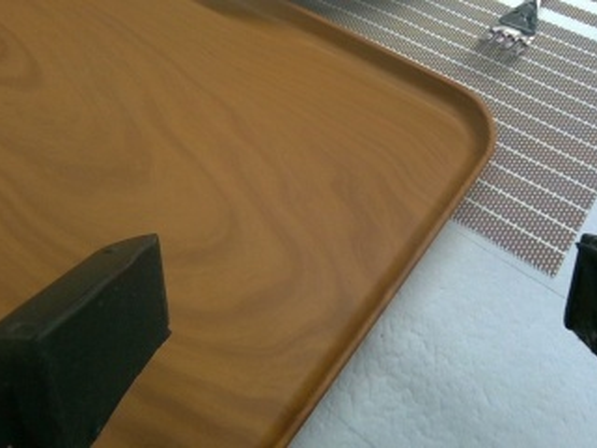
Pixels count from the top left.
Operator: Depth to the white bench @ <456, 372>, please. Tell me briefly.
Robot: That's 15.0 cm.
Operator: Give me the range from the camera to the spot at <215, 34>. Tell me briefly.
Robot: It's roughly 23.9 cm from the lens.
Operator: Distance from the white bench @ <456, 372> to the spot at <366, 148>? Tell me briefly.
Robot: Close to 10.6 cm.
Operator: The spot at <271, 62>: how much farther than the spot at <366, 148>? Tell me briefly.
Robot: My estimate is 3.1 cm.
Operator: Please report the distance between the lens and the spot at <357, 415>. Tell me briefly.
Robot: Looks like 14.6 cm.
